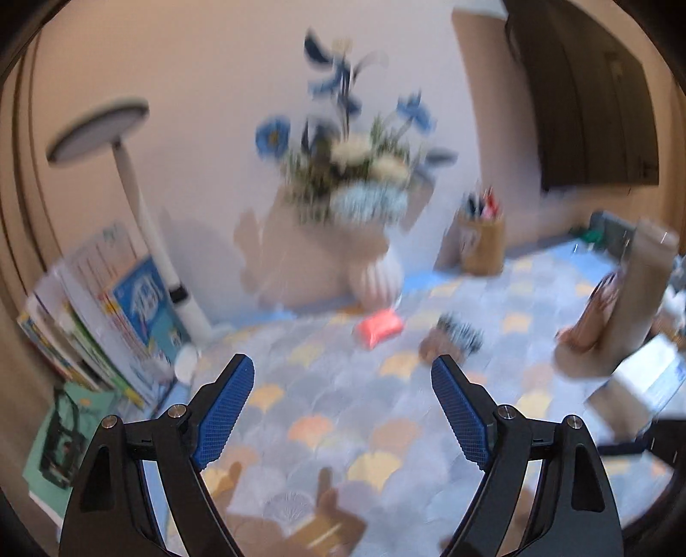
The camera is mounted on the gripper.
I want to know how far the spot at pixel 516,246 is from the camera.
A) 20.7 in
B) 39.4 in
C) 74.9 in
A)
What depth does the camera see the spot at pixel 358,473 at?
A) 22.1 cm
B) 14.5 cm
A)
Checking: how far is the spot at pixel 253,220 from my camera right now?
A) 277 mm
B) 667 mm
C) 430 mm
C)
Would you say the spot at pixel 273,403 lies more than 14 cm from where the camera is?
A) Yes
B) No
A)
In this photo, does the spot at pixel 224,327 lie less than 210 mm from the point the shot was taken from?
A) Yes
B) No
B)
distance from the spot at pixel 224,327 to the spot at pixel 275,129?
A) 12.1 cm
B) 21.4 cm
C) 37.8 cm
C)
